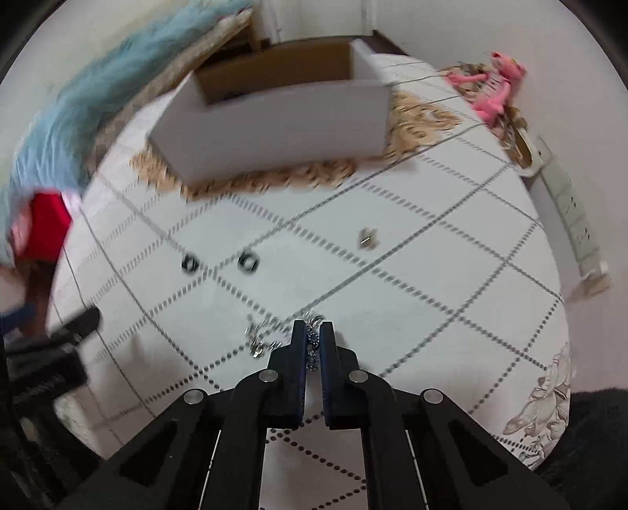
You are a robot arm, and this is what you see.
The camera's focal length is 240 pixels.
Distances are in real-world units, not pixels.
distance from the spot at (340, 382) to the spot at (252, 347) is roughly 7.8 cm
Between the spot at (413, 401) and the spot at (252, 347), the object deeper in the scene is the spot at (252, 347).
For the spot at (362, 159) versus the spot at (172, 345), the deeper object is the spot at (362, 159).
A string stretched from the spot at (362, 159) to the spot at (197, 229) would measure 14.4 cm.
